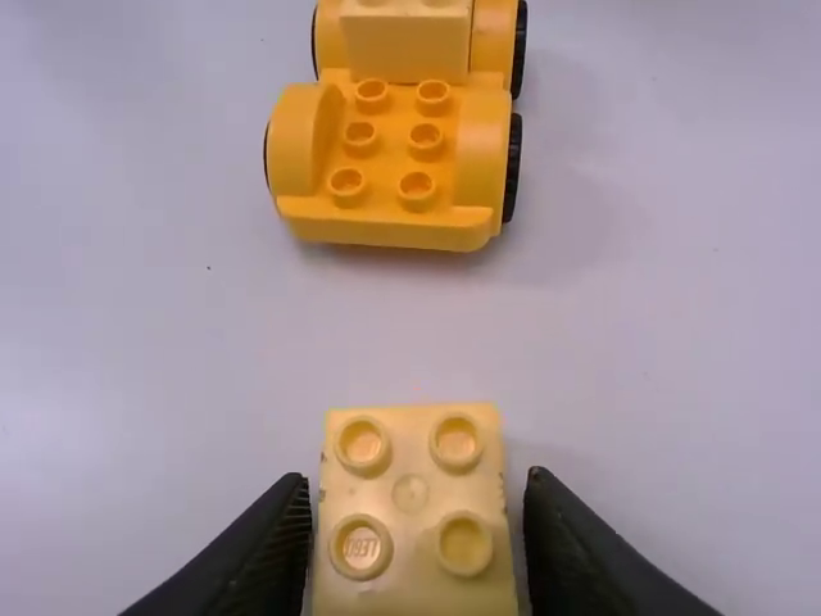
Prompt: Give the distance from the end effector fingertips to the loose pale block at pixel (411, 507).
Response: ~1.1 cm

